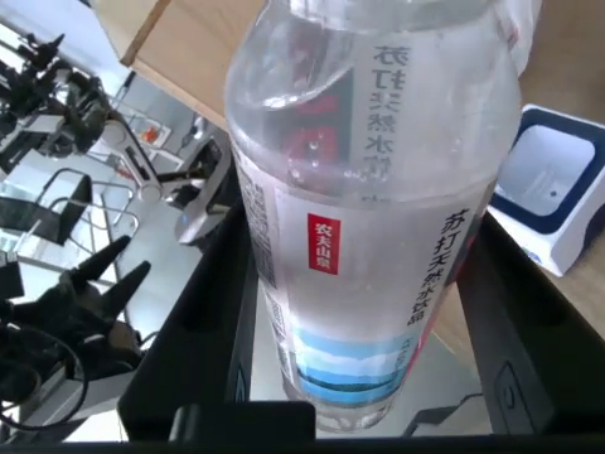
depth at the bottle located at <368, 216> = 7.1 cm
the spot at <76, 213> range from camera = 284.8 cm
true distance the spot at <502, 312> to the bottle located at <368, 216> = 3.8 cm
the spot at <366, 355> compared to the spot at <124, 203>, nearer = The spot at <366, 355>
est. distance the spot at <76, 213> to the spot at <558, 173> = 307.1 cm
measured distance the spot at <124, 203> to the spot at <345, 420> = 352.1 cm
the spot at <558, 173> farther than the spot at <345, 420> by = 18.5 cm
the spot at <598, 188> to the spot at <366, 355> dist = 29.1 cm
